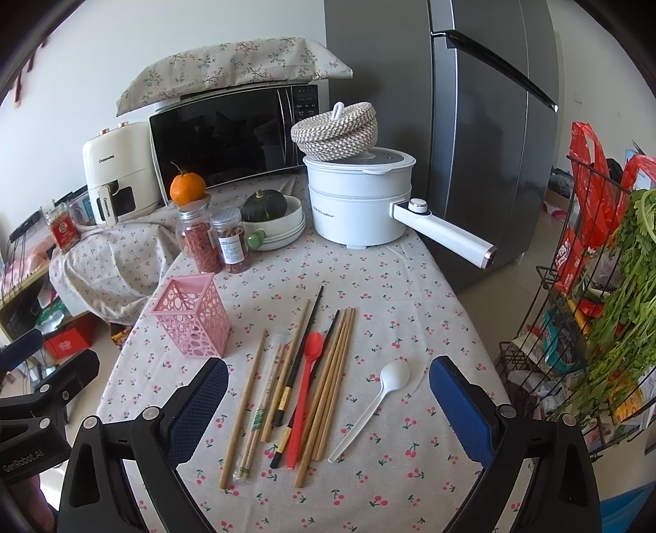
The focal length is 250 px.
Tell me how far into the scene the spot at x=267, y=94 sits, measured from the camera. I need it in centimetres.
Maybe 48.4 cm.
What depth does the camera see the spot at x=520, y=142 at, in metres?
That's 0.537 m.
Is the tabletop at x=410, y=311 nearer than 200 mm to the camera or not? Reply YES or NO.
NO
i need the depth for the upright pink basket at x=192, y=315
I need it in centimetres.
Estimated at 27.1 cm.
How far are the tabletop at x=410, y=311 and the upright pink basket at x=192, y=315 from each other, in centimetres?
Roughly 31.3 cm.
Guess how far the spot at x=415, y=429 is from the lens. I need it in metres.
About 0.239 m from the camera.
